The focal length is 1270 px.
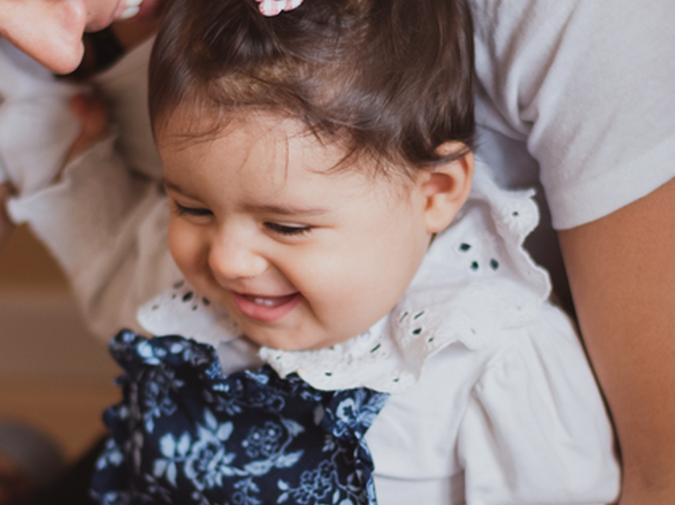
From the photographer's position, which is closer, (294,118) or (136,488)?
(294,118)

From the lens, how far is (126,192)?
3.19ft

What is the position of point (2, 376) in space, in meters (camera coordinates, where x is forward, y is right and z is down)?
(1.81, -0.48, 0.18)

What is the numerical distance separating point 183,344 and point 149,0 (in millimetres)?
216

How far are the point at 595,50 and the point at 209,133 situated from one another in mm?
222

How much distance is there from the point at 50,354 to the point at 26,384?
63 mm

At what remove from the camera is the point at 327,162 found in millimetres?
704

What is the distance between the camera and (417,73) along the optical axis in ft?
2.36

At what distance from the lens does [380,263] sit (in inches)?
29.2

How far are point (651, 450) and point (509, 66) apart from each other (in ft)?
0.79

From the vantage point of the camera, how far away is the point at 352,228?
2.37 ft

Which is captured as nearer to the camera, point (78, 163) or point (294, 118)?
point (294, 118)

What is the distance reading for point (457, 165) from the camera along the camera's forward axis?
760mm

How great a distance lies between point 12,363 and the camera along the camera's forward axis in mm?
1807

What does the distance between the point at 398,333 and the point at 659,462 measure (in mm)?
170

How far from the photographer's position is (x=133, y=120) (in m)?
0.94

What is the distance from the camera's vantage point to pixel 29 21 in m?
0.71

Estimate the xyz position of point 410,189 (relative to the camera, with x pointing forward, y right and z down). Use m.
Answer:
(0.75, 0.04, -0.04)

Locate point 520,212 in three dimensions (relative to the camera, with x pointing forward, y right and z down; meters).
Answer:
(0.78, 0.11, -0.02)
